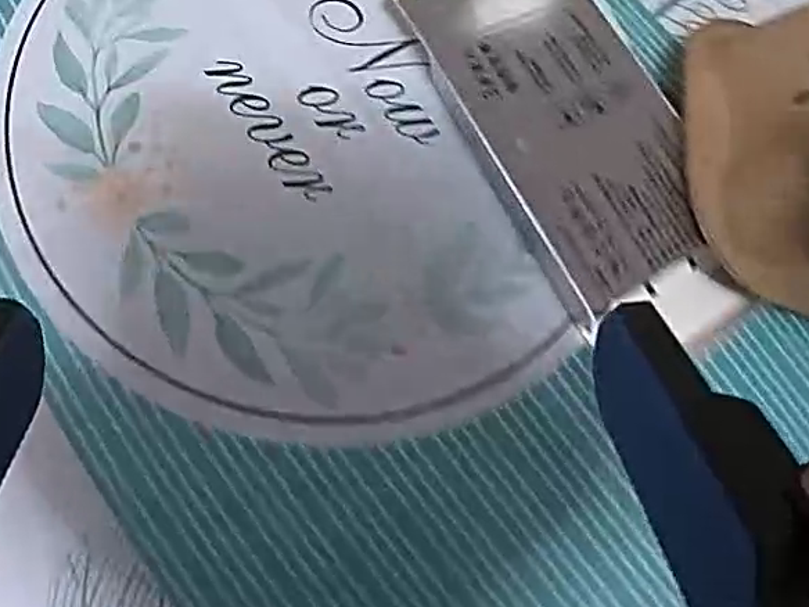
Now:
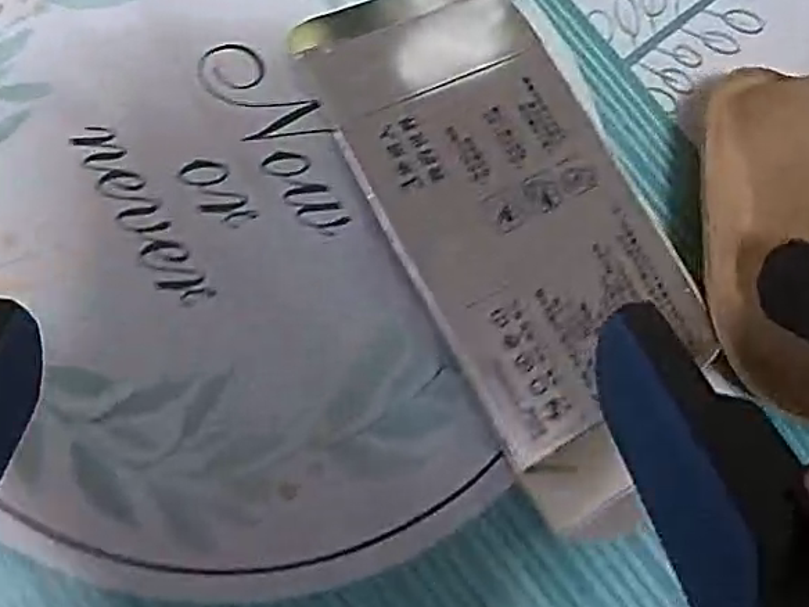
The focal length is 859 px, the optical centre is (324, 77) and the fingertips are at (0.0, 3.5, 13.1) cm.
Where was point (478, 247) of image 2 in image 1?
[548, 145]
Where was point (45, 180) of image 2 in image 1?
[183, 104]
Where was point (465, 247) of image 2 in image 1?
[537, 146]
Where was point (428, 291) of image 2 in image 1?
[510, 180]
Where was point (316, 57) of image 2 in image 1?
[406, 3]
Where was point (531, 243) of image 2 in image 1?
[588, 142]
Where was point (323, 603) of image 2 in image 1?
[431, 444]
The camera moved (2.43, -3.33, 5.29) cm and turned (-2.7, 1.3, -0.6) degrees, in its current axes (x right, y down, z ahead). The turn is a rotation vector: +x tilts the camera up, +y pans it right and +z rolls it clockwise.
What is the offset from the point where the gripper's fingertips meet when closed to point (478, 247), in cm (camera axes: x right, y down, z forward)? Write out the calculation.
Same point in image 1: (548, 145)
Lens distortion: small
With the camera's turn undone = (548, 145) rotated by (2.7, -1.3, 0.6) degrees = (526, 106)
Shift in y = 106 − 247 = -141 px
Pixels from centre = 106 − 77 = 29 px
Depth = (focal length × move down − pixels from centre × move ahead) / shift = (859 × (-3.33) − 29 × 5.29) / (-141) = (-2860.47 − 153.41) / (-141) = -3013.88 / (-141) = 21.4 cm
Right of the camera = (x − centre x) × depth / focal length = (478 − 324) × 21.4 / 859 = 3.8 cm
Down from the camera = (y − centre y) × depth / focal length = (247 − 77) × 21.4 / 859 = 4.2 cm
From the fingertips = (right, down, depth) − fingertips = (3.8, 4.2, 21.4) − (0.0, 3.5, 13.1) = (3.8, 0.7, 8.3) cm
Between the fingers? no
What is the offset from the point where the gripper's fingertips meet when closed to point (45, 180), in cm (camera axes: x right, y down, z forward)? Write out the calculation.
Same point in image 1: (183, 104)
Lens distortion: too large to triangulate
Depth ≈ 22.4 cm
Right of the camera ≈ -7.6 cm
Down from the camera ≈ 2.8 cm
From the fingertips = (right, down, depth) − fingertips = (-7.6, 2.8, 22.4) − (0.0, 3.5, 13.1) = (-7.6, -0.7, 9.3) cm
Between the fingers? no
